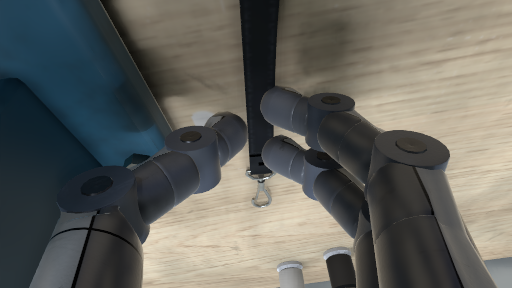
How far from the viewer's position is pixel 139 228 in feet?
0.285

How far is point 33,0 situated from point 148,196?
6.4 centimetres

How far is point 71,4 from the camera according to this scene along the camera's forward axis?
8.8 centimetres

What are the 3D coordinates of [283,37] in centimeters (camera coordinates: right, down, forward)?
(1.1, -4.4, 12.2)

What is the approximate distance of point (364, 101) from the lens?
0.499ft

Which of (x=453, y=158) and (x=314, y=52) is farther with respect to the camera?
(x=453, y=158)

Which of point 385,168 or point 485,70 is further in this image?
point 485,70

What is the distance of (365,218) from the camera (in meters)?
0.086

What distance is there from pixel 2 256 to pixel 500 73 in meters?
0.210

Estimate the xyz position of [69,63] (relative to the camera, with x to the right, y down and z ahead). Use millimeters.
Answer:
(-62, -27, 99)

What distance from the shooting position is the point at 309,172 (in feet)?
0.371

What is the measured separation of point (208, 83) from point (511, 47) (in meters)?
0.137

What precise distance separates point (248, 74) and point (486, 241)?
33.5cm

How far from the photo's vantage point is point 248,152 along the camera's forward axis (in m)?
0.175

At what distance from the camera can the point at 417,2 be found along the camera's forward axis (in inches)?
4.54

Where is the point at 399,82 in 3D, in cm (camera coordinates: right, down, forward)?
(6.9, -3.0, 14.4)

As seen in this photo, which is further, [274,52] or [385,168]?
[274,52]

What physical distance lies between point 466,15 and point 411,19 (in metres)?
0.023

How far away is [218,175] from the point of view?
0.111 m

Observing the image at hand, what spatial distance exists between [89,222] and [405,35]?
132mm

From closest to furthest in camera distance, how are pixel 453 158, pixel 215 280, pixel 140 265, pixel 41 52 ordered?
pixel 140 265 → pixel 41 52 → pixel 453 158 → pixel 215 280

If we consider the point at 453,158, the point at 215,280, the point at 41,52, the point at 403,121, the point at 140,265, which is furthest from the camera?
the point at 215,280

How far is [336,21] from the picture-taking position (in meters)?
0.119
